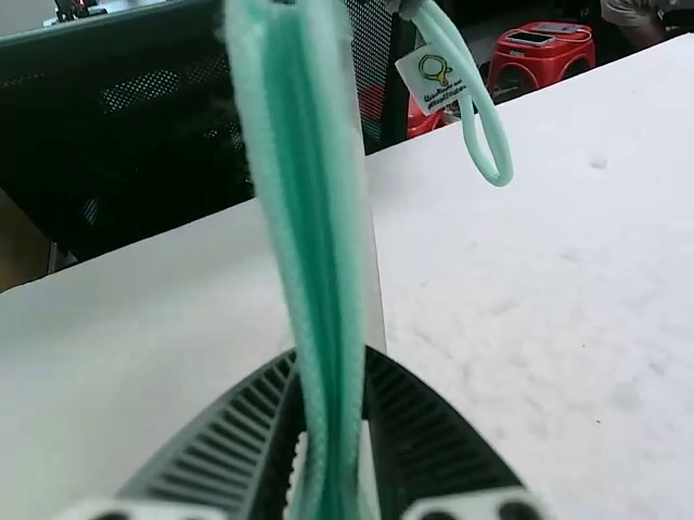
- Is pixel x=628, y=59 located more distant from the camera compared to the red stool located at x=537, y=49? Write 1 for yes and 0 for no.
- 0
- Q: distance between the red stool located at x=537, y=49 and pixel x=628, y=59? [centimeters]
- 114.2cm or so.
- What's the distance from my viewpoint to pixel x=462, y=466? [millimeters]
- It's 87mm away.
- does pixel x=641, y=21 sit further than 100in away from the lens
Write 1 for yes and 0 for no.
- 0
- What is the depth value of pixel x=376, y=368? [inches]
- It's 4.5in away.
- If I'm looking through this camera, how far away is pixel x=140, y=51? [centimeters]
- Somewhere near 41.7cm.
